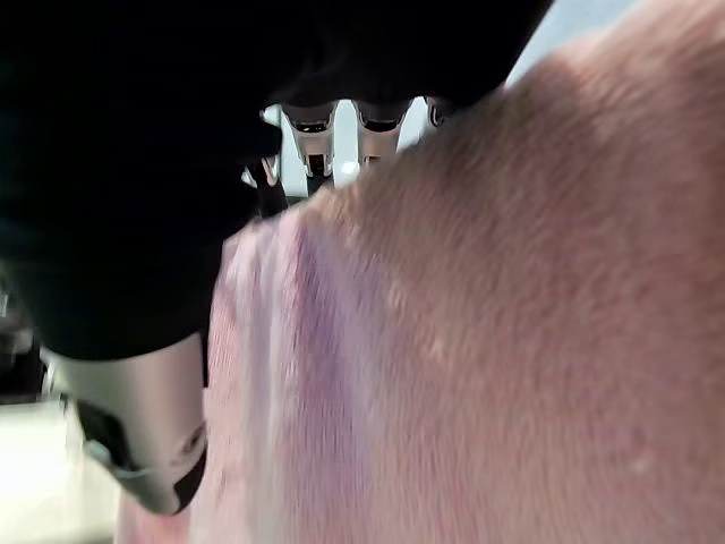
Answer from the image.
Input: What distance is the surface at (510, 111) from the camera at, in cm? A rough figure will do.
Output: Roughly 9 centimeters.
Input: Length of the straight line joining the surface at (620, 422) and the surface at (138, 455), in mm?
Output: It comes to 115 millimeters.
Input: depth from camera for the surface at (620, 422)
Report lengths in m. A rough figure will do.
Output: Roughly 0.08 meters.
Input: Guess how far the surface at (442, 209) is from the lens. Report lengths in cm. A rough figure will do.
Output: The camera is 10 centimeters from the surface at (442, 209).
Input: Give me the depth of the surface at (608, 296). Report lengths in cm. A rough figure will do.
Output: About 9 centimeters from the camera.
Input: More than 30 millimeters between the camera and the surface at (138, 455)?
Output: Yes
